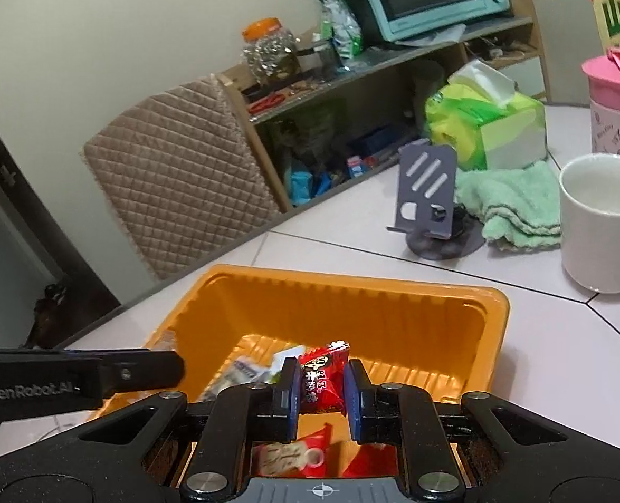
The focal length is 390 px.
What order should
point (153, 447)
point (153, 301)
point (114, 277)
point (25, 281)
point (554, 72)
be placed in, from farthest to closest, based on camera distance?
1. point (25, 281)
2. point (114, 277)
3. point (554, 72)
4. point (153, 301)
5. point (153, 447)

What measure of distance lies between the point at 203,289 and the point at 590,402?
337 millimetres

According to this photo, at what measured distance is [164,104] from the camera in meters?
0.958

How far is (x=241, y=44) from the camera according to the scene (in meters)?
1.110

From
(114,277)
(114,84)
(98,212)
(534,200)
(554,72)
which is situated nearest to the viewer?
(534,200)

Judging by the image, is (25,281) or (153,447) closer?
(153,447)

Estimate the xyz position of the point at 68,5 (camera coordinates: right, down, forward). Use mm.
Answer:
(-766, -789, 894)

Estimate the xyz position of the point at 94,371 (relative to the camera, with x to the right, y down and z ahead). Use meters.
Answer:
(-0.079, 0.042, 0.123)

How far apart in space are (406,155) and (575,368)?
23.8cm

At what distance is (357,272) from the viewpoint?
0.399 meters

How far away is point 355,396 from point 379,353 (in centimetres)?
19.9

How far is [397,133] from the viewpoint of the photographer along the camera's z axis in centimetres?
119.8

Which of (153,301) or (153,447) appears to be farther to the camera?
(153,301)

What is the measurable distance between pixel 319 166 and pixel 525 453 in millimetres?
1200

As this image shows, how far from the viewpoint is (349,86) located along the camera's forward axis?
1.266 meters

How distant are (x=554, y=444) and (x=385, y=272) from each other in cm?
32.4

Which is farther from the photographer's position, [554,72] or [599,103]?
[554,72]

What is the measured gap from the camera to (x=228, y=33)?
42.63 inches

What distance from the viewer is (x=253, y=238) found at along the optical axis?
540 mm

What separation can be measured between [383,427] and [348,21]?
45.68 inches

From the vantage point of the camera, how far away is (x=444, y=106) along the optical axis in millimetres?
459

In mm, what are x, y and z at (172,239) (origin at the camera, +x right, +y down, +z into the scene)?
(-402, -38, 1107)

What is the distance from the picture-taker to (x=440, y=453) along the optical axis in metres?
0.063
